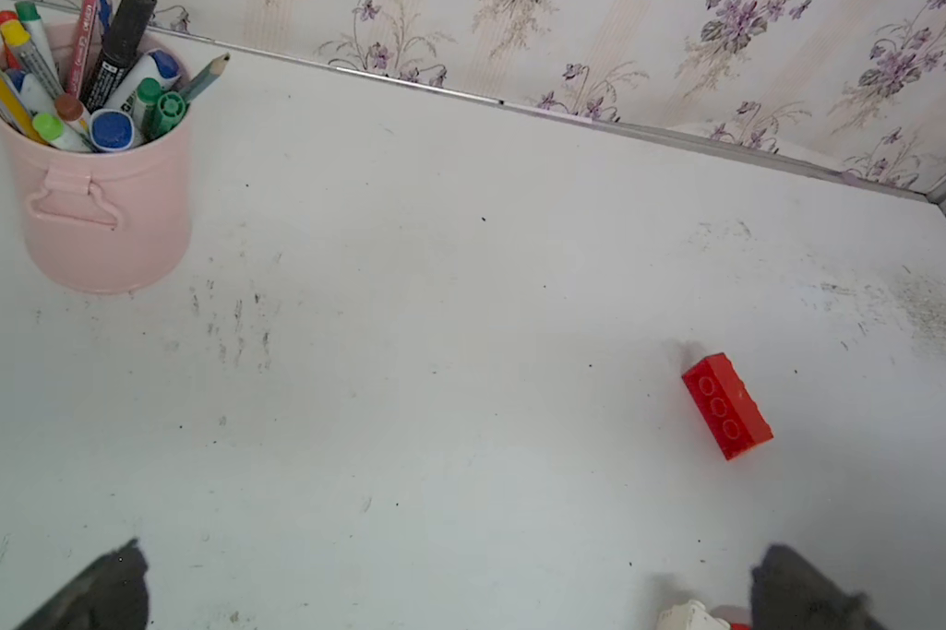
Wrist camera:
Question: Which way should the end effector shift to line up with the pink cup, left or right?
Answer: left

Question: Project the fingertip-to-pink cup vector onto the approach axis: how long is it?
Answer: approximately 0.220 m

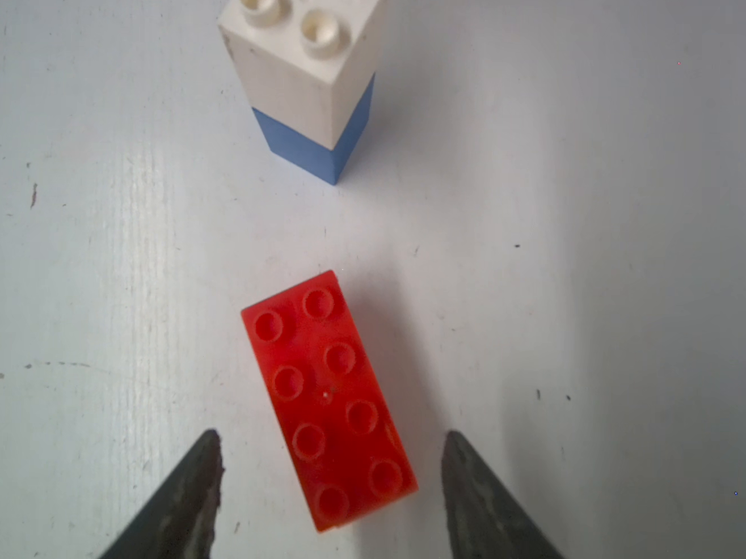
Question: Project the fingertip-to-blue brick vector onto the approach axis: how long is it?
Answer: approximately 0.072 m

